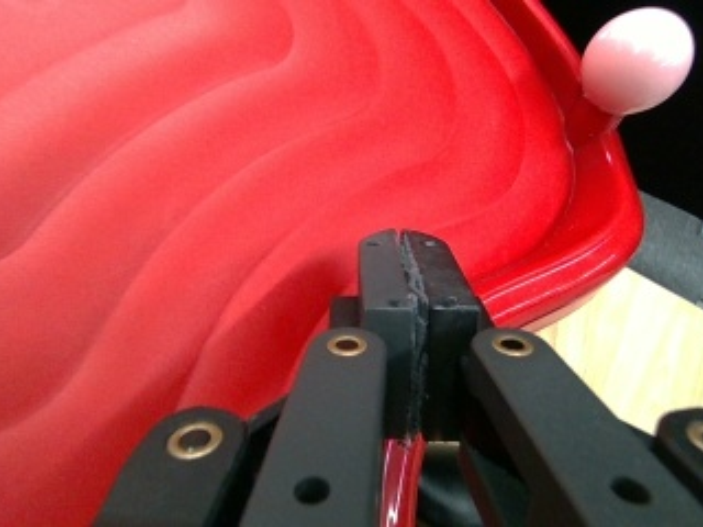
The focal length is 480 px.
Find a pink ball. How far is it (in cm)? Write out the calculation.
Location: (638, 58)
Opposite edges: (603, 27), (671, 95)
Size in the image = sqrt((671 - 603)^2 + (95 - 27)^2) = 96 px
True size ≈ 2.9 cm
Depth = focal length * true size / size in the image = 480 * 2.9 / 96 = 14.5 cm
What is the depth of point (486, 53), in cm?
17.0
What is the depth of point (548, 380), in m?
0.065
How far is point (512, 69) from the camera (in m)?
0.170
